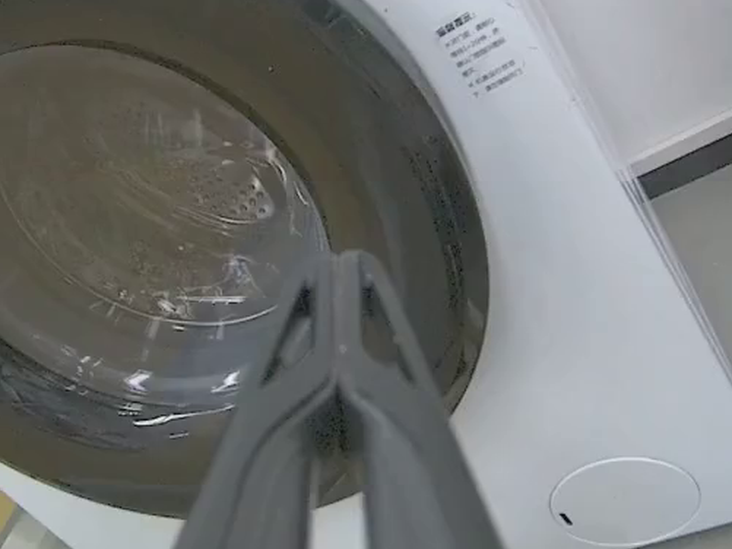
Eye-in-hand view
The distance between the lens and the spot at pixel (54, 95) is 45 cm.
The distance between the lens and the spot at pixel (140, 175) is 49 cm.
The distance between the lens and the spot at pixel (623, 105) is 92 cm.
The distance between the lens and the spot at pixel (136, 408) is 58 cm.
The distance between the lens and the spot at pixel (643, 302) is 47 cm.
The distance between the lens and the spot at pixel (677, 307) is 47 cm.
